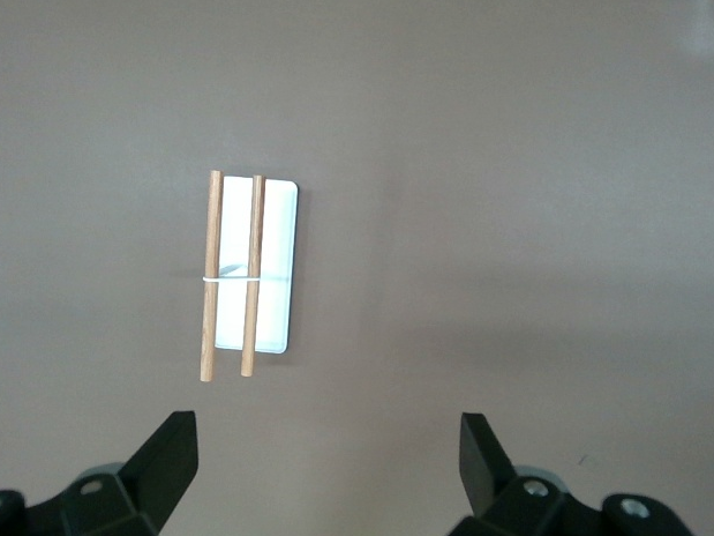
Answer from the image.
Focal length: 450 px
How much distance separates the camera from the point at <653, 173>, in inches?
About 24.2 inches.
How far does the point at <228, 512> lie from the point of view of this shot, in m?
It's 0.672 metres away.
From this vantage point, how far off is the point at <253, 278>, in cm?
53.3 centimetres from the camera.
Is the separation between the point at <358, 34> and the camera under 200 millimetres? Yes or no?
No
